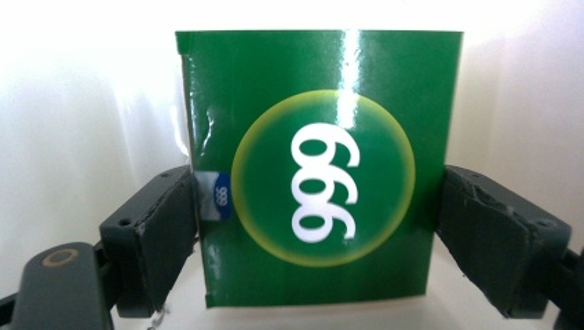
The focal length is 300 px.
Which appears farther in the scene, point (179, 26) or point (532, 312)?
point (179, 26)

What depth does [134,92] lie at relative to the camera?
5.91 inches

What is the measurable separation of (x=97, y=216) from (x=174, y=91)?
84 millimetres

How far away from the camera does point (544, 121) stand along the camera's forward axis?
6.98 inches

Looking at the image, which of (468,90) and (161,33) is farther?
(468,90)

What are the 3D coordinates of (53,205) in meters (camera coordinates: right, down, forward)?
(-0.131, 0.022, 0.163)

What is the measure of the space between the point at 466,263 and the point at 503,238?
1.6 cm

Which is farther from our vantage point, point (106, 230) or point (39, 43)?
point (39, 43)

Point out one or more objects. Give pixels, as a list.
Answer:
- glossy green box [317, 165]

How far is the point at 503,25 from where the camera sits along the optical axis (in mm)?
159

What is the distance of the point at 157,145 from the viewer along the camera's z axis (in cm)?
15.9

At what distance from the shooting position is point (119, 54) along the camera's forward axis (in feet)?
0.47

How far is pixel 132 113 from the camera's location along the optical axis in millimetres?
153

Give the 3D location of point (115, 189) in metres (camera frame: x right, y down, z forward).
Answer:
(-0.097, 0.013, 0.163)

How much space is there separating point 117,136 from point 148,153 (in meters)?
0.02

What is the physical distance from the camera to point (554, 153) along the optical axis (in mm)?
184

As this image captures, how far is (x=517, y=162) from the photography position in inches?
7.23
